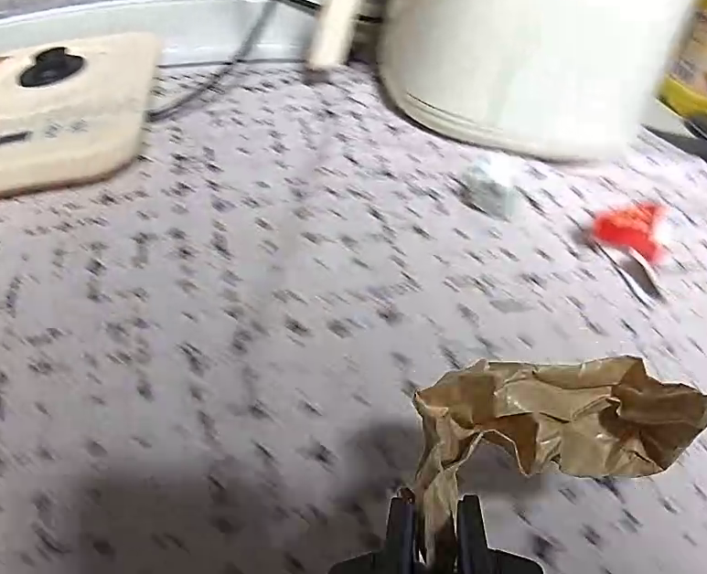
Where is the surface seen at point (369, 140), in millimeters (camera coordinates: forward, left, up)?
(381, -9, 102)

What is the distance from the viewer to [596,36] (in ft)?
1.046

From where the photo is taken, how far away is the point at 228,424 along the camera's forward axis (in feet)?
0.675

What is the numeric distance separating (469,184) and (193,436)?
241 mm

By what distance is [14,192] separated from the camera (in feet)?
0.969

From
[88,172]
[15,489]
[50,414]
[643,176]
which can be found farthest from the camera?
[643,176]

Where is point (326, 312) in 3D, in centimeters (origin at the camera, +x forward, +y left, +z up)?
(25.6, 1.2, -1.1)

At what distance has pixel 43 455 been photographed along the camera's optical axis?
0.184m

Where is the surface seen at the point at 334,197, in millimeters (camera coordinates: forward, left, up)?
(322, 12, 51)

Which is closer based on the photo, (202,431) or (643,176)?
(202,431)

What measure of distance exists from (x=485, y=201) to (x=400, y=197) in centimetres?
5.5

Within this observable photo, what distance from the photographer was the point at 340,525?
181 mm

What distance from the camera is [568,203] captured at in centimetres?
36.3

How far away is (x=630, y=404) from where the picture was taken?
0.145 metres

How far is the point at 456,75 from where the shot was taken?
35.6 centimetres

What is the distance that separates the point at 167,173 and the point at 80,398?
166 millimetres

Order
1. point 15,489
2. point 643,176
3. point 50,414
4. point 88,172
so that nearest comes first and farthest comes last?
point 15,489, point 50,414, point 88,172, point 643,176

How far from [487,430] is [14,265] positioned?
24.7 centimetres

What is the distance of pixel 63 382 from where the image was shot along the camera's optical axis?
209mm

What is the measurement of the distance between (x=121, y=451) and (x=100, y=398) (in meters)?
0.027

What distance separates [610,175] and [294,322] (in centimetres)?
28.7

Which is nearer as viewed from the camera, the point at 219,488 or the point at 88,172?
the point at 219,488

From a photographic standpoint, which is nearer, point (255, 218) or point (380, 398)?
point (380, 398)
